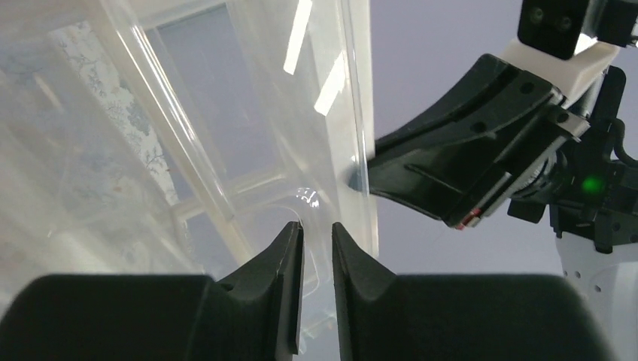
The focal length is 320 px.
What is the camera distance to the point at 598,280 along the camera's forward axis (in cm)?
27.2

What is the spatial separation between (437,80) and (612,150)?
385 mm

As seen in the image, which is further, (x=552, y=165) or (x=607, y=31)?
(x=552, y=165)

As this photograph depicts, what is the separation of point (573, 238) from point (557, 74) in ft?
0.561

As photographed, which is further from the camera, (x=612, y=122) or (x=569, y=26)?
(x=612, y=122)

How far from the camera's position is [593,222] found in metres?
0.258

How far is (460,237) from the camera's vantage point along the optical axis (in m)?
0.614

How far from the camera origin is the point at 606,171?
24.4 centimetres

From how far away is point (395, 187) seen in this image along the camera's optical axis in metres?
0.197

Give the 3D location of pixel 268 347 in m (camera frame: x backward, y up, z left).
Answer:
(-0.065, -0.033, 0.010)

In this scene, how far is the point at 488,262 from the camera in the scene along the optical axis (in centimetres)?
61.8

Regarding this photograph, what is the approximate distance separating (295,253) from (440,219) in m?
0.131

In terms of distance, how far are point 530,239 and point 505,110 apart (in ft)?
1.787

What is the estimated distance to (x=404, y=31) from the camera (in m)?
0.588

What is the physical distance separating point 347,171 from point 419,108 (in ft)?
1.546

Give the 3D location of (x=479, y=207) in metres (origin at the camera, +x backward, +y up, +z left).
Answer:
(-0.207, -0.015, -0.102)

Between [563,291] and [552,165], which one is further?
[552,165]

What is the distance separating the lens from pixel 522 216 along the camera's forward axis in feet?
0.933

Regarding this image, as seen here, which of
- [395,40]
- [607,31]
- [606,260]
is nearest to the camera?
[607,31]

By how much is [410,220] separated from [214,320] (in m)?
0.605

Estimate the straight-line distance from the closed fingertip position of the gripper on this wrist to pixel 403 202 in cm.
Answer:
7.6

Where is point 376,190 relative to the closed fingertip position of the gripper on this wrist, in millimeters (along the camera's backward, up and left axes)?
(-42, 15, -35)

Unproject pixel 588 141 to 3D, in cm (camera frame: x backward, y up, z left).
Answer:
(-25.3, 3.4, -21.2)

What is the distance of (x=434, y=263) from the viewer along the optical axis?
2.044 ft

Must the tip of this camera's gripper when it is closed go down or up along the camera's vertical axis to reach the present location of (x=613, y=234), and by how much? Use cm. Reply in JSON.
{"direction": "down", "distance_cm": 2.0}

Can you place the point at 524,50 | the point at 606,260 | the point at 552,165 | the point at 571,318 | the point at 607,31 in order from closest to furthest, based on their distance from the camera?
the point at 571,318, the point at 607,31, the point at 524,50, the point at 552,165, the point at 606,260

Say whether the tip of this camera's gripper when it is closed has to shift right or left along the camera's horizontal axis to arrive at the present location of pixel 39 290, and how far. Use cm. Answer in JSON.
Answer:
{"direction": "left", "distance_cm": 2.7}
